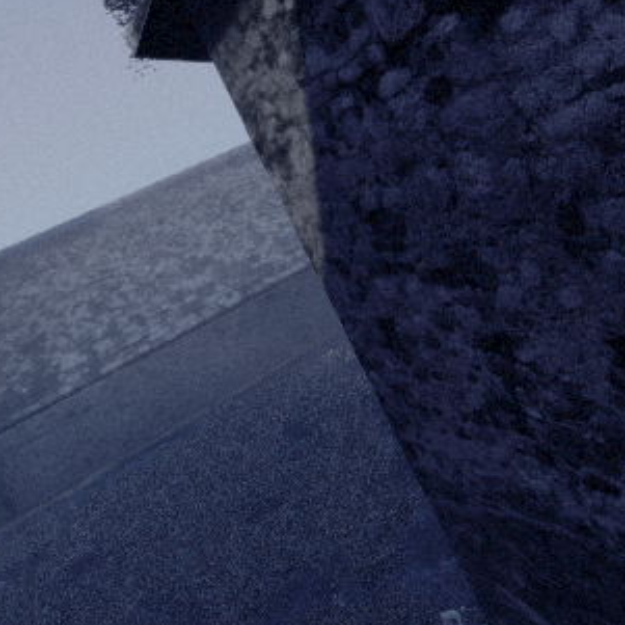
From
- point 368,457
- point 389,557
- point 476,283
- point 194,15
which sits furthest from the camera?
point 368,457

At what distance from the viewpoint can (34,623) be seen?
1256 cm

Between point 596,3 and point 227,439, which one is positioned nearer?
point 596,3

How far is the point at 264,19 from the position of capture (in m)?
4.57

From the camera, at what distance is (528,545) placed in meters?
5.11

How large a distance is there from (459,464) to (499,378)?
1.35 metres

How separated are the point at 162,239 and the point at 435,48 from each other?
25.7 m

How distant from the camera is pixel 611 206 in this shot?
289 centimetres

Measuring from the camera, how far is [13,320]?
996 inches

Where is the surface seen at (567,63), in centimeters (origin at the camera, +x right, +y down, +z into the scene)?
(103, -102, 270)

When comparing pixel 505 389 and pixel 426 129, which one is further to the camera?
pixel 505 389

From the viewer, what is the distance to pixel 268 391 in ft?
72.5

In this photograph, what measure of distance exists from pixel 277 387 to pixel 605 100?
67.0 feet

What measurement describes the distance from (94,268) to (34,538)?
1240 cm

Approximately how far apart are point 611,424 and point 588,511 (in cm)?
86

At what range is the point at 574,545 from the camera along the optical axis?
4.56 m

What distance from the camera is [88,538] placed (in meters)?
15.9

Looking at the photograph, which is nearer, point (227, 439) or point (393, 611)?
point (393, 611)

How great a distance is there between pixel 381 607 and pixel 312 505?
12.5 ft

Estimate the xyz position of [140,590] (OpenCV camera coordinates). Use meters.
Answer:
(-3.06, 4.79, 11.87)

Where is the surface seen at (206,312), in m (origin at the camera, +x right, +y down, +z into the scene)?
(-4.10, -0.09, 24.98)

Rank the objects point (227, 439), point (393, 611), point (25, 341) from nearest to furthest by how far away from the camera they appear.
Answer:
point (393, 611) → point (227, 439) → point (25, 341)

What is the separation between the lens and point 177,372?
24.5 metres
